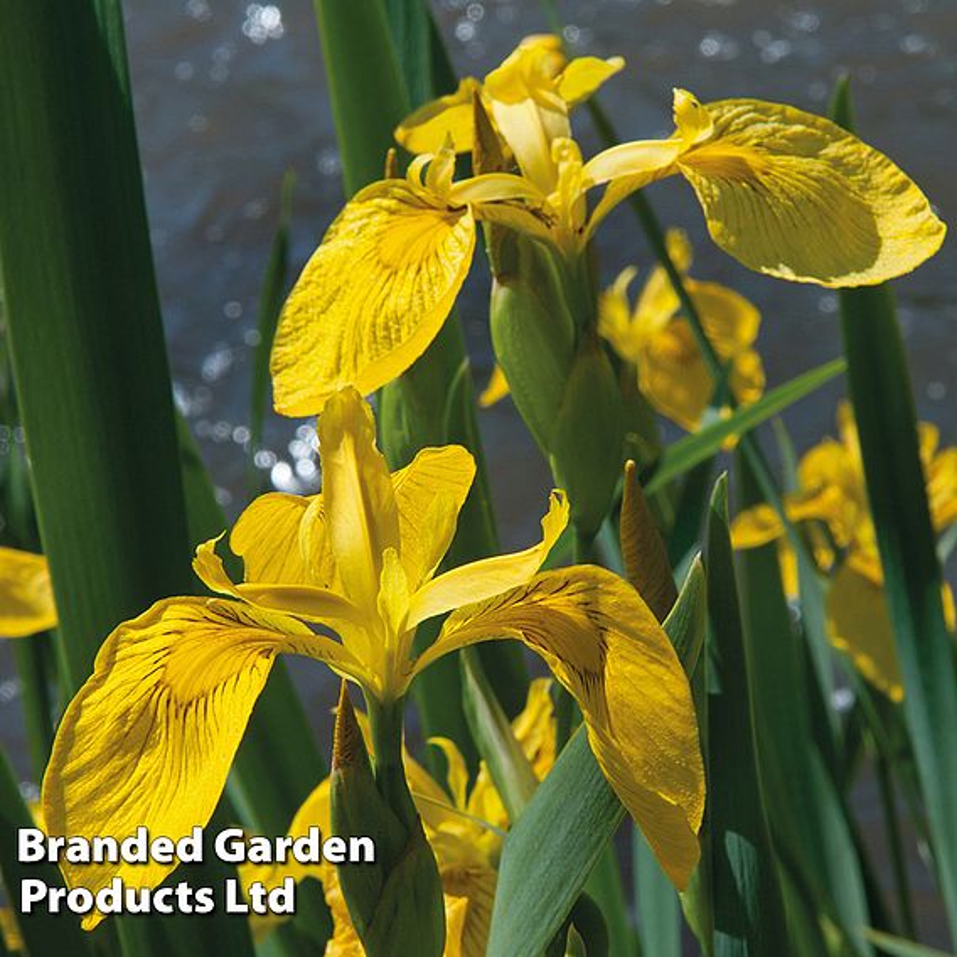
the long narrow leaf at (794, 742) vs the green bud sheath at (395, 831) nearer camera: The green bud sheath
the yellow iris flower at (433, 218) length estimate: 9.5 centimetres
point-to-point distance the curved petal at (164, 727)–the green stem at (895, 846): 31.9 centimetres
